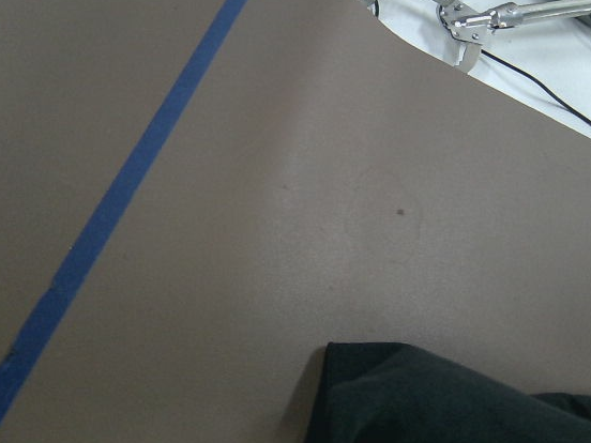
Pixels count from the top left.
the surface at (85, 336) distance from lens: 17.9cm.
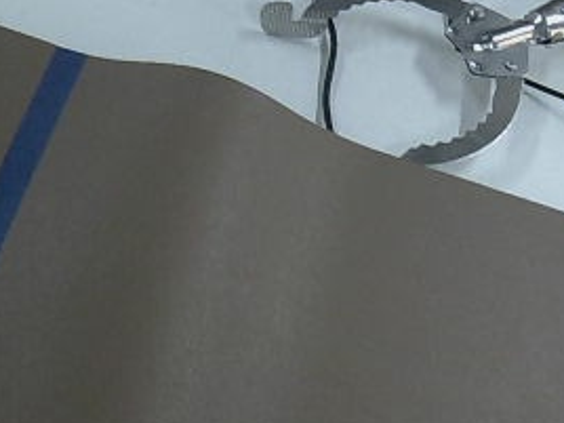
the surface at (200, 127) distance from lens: 34.0cm.
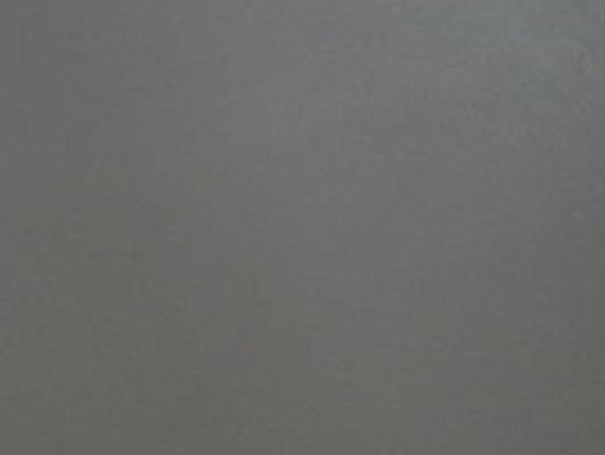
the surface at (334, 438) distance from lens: 41.1cm.
